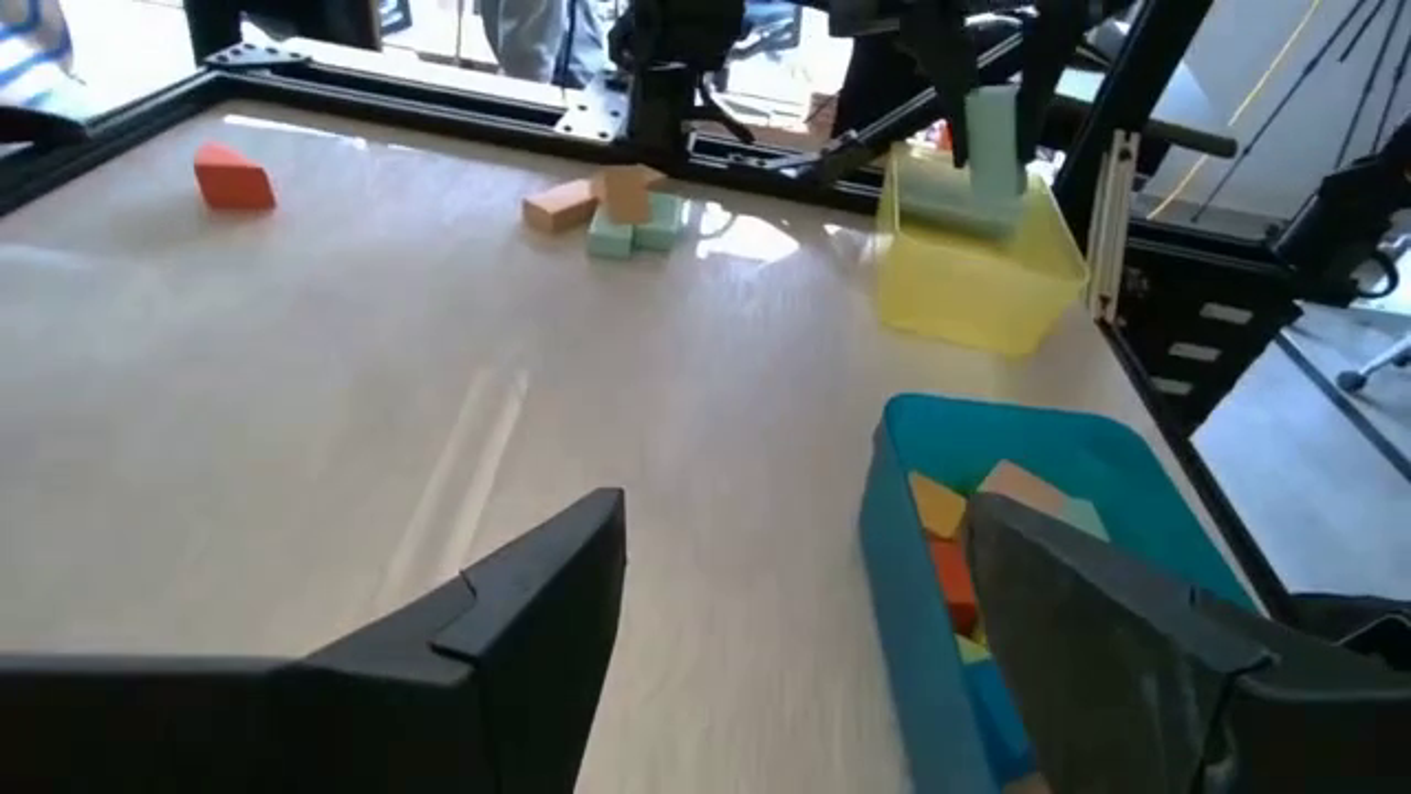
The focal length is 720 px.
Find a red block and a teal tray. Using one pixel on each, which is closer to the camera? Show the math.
Red block: pixel (232, 179), depth ≈ 46.5 cm
Teal tray: pixel (942, 437), depth ≈ 34.0 cm
Compare the depths: 34.0 < 46.5
Closer: teal tray
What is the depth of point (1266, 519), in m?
1.670
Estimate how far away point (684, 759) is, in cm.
25.8
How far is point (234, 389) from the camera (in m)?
0.356
